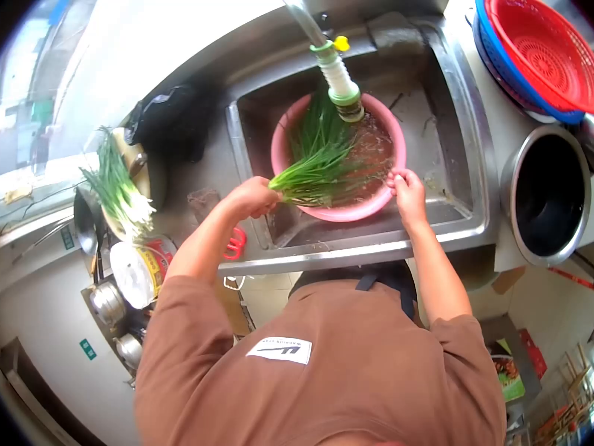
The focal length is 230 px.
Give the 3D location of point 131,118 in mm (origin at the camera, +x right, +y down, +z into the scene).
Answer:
(-423, -267, 427)

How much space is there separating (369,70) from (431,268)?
585mm

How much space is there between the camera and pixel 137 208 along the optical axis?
1.596 ft

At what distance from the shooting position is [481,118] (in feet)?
1.11

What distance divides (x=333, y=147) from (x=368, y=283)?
1.150 ft

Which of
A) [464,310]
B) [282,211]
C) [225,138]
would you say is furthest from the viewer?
[282,211]

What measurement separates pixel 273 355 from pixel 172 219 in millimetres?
664

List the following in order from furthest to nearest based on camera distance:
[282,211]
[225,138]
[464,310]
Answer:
[282,211], [225,138], [464,310]

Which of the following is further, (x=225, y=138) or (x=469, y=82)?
(x=225, y=138)

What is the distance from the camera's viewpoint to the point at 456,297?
0.32 meters

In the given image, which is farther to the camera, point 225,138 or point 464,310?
point 225,138

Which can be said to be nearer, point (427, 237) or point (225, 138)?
point (427, 237)

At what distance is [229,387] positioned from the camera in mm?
175

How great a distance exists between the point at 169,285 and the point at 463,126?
0.63 m

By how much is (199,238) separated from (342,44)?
359mm

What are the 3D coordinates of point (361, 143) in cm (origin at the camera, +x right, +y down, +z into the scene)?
(16.6, -20.8, 55.8)

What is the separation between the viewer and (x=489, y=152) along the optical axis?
353 mm

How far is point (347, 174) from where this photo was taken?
585 mm

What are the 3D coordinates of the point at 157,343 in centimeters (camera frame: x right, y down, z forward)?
(-16.4, 13.8, 20.4)

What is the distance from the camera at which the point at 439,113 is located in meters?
0.49

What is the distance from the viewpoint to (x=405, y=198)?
0.40m

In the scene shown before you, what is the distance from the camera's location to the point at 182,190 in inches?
25.40

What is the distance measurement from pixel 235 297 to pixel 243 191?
4.918ft
